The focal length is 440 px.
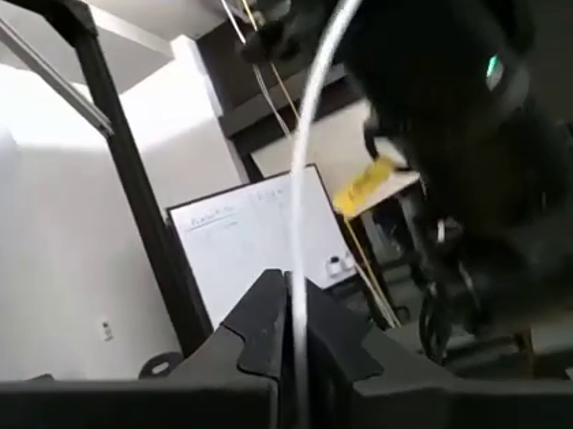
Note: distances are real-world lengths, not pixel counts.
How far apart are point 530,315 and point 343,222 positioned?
3.184 meters

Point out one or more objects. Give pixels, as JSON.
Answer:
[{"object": "cord", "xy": [300, 146]}]

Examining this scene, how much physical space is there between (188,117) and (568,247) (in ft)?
11.567

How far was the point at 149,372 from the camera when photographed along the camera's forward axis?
2143 millimetres

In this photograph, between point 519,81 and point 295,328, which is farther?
point 519,81

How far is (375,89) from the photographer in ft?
0.589

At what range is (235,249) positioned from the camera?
293.2 cm

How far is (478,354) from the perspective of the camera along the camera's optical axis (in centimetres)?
44.3

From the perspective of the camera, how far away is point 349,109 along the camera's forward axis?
3.393 metres

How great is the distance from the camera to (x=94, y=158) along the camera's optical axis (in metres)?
3.172

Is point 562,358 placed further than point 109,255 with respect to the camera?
No

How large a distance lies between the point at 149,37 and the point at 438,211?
3.632 metres

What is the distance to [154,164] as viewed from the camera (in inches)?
139.92

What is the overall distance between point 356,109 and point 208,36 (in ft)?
4.637

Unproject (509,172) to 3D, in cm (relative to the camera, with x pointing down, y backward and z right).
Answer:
(-1.8, -19.2, 9.2)

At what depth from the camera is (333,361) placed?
2.55 inches

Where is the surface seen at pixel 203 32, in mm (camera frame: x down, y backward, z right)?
(-1542, -3643, -699)

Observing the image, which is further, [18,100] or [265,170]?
[265,170]
